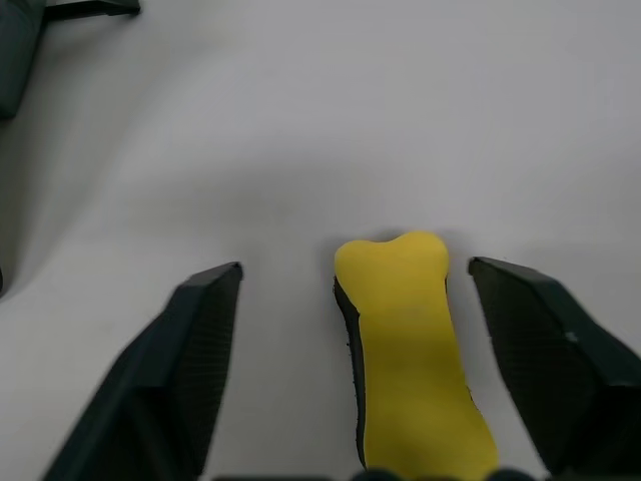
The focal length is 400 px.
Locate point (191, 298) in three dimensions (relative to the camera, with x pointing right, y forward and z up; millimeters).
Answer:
(-23, 74, -11)

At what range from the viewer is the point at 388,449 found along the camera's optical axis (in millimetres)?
102

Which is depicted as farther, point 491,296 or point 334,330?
point 334,330

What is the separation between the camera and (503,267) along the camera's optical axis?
91 mm

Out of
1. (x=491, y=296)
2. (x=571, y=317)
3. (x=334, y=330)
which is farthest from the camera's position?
(x=334, y=330)

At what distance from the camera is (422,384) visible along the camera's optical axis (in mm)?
109

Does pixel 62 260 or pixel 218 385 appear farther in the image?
pixel 62 260

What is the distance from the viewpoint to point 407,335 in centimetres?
11.6

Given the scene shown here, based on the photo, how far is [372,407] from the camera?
10.7cm

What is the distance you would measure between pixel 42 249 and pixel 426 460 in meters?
0.15

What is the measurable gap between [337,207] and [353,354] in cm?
5.7

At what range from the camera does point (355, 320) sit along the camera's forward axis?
4.94 inches

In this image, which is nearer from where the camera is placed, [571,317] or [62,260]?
[571,317]

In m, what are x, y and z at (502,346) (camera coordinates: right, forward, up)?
(0.042, 0.088, -0.024)

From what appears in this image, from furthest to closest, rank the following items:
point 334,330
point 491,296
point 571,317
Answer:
point 334,330 > point 491,296 > point 571,317

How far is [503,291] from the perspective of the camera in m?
0.09

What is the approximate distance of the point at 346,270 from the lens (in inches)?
5.02

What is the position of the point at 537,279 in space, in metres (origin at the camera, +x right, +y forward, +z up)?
(0.045, 0.079, -0.008)

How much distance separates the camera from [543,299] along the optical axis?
0.241 feet

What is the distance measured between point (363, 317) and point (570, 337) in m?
0.06

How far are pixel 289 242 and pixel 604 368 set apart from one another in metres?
0.11

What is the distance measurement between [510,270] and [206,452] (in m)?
0.07
